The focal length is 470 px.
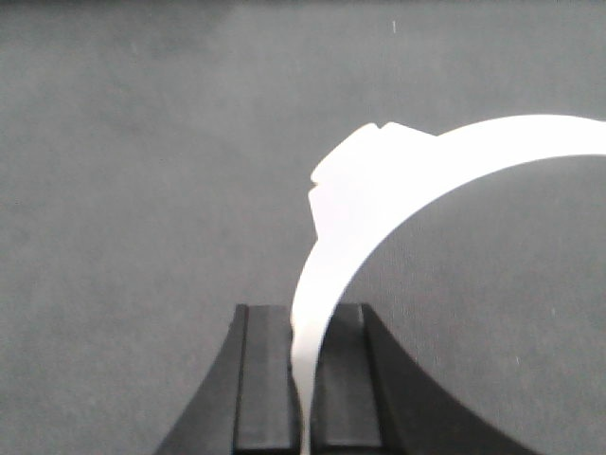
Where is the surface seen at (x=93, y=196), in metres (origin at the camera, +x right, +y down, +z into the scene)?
(-0.244, -0.017, 0.553)

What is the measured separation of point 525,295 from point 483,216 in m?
0.096

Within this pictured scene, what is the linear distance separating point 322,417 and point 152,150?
0.566 metres

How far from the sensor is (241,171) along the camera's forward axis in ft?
1.857

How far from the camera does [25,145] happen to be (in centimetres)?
62.9

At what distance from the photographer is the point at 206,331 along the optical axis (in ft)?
1.392

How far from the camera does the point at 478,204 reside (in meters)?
0.503

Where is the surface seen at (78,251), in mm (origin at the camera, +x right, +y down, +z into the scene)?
(-235, 42, 498)

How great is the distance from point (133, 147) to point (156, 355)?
303mm

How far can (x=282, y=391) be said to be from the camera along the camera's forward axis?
0.298 feet

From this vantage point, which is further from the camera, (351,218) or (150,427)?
(150,427)

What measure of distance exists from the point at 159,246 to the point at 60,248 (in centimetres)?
10.7

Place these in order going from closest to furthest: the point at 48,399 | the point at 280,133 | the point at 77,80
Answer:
the point at 48,399 → the point at 280,133 → the point at 77,80

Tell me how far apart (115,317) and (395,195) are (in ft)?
1.330

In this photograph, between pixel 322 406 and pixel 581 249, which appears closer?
pixel 322 406

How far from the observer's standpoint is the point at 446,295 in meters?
0.432

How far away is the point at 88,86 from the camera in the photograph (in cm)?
71.6

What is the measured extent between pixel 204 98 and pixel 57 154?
0.207 meters

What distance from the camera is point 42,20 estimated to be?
874 millimetres

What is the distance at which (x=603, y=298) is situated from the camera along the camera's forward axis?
41.9 cm

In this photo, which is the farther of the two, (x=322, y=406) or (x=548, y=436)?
(x=548, y=436)

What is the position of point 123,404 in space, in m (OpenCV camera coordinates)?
(-0.145, 0.157, 0.385)

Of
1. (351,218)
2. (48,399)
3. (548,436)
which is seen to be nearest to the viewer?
(351,218)
